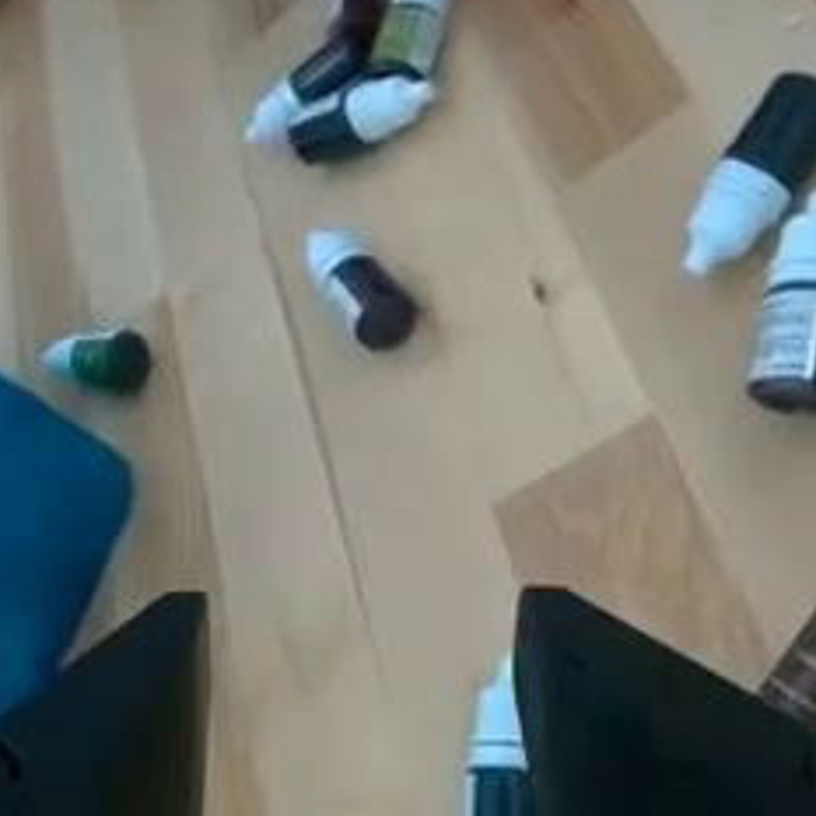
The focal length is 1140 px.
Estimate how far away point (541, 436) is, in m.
0.282
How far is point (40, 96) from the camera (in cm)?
52.3
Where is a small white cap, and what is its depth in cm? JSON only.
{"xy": [386, 103], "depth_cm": 34.2}
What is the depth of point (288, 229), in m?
0.373
